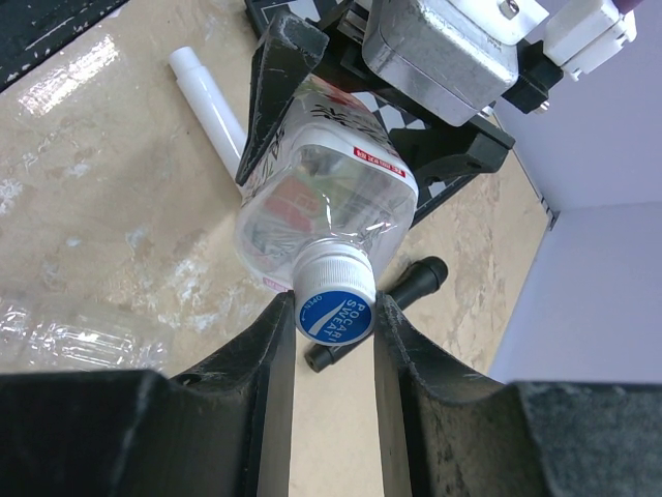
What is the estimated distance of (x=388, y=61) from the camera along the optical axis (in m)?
0.116

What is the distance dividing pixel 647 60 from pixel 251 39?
0.560 meters

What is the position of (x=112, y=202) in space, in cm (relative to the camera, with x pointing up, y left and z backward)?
(4.5, 19.6, -34.8)

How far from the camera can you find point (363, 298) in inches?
5.35

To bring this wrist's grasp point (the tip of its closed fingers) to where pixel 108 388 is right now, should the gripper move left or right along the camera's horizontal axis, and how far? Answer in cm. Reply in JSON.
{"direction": "left", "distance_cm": 1.8}

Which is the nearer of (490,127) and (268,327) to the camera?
(268,327)

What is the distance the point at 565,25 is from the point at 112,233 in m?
0.353

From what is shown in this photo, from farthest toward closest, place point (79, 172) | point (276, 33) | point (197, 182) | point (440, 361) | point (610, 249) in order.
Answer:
point (610, 249)
point (197, 182)
point (79, 172)
point (276, 33)
point (440, 361)

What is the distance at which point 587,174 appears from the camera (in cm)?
77.8

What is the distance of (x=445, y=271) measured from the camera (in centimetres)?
55.2

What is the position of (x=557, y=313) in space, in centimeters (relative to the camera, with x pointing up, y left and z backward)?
(-10.4, -38.9, -72.2)

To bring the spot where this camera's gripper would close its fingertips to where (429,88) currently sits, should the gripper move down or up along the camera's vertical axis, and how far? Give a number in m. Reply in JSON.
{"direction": "up", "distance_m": 0.068}

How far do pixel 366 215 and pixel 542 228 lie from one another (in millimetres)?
754

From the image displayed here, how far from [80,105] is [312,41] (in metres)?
0.277

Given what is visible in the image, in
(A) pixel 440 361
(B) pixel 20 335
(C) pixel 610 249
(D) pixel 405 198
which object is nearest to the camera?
(A) pixel 440 361

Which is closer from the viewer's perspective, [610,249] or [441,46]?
[441,46]

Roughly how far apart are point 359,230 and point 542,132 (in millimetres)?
725

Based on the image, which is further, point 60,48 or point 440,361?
point 60,48

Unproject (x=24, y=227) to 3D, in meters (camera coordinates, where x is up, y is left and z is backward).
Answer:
(0.021, 0.244, -0.311)

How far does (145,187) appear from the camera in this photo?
0.364 m

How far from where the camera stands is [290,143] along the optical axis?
17.7cm

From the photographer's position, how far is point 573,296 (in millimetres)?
723

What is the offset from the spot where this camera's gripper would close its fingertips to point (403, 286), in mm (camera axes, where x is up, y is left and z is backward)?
(-23, -85, -376)

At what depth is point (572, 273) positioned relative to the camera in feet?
2.479

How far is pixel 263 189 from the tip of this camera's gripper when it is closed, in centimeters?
6.2

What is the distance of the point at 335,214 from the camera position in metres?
0.171

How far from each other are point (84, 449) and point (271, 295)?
0.415m
